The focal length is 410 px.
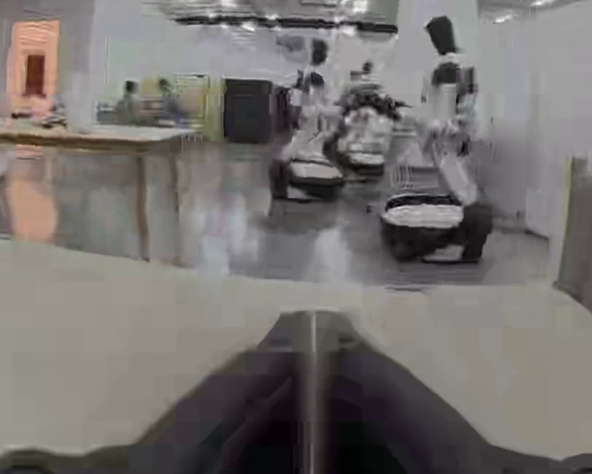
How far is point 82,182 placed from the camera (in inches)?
177.68

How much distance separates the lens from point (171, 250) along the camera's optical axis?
105.51 inches

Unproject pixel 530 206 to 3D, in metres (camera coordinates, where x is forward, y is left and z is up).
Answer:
(2.996, -1.877, 0.173)

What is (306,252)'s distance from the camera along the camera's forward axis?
2738 mm

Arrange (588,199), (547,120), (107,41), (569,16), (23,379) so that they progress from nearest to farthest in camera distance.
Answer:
1. (23,379)
2. (588,199)
3. (569,16)
4. (547,120)
5. (107,41)

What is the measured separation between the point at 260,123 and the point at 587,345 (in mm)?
7892

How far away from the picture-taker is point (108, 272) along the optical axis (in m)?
1.096

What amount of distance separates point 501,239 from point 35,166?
18.836ft

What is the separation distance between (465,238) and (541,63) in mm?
1624

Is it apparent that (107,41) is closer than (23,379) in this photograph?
No

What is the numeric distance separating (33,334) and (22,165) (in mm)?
5669

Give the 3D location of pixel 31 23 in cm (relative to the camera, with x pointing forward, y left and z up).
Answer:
(593.2, 501.3, 362.5)

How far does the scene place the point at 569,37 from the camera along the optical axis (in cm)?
225.8

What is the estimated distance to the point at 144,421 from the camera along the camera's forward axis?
577 millimetres

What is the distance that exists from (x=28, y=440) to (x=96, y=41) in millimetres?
7302

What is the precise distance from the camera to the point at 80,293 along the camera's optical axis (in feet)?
3.109

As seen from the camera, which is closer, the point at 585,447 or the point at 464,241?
the point at 585,447

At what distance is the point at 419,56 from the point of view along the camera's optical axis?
208.78 inches

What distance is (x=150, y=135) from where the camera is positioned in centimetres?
201.0

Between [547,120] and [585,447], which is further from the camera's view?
[547,120]

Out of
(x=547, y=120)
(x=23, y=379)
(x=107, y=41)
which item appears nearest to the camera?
(x=23, y=379)

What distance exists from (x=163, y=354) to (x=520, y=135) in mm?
3325

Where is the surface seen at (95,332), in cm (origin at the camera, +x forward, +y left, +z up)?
(79.3, 40.9, -21.3)
